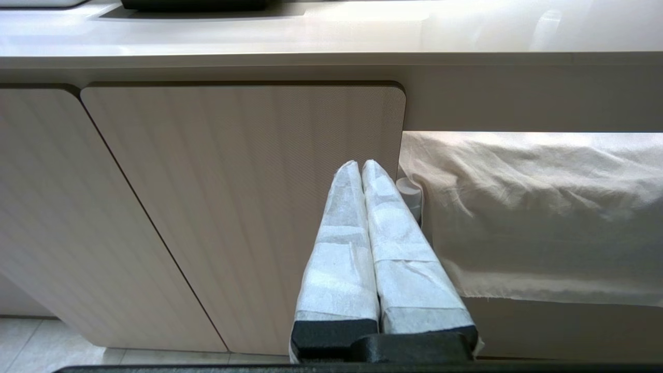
Is the spot at pixel (565, 283) located more distant from the camera compared to the spot at pixel (263, 141)? yes
Depth of the spot at pixel (443, 172) from the viewer? Answer in millimetres. A rough figure will do. 697 millimetres
Between the spot at pixel (565, 283) and the spot at pixel (263, 141), what's the distance? Answer in millimetres. A rough figure will do. 686 millimetres
For this image, determine the depth of the spot at pixel (622, 221). Answer in millimetres. A rough figure will do. 666 millimetres
What's nearer the camera in this picture, the spot at pixel (121, 66) or the spot at pixel (193, 348)? the spot at pixel (121, 66)
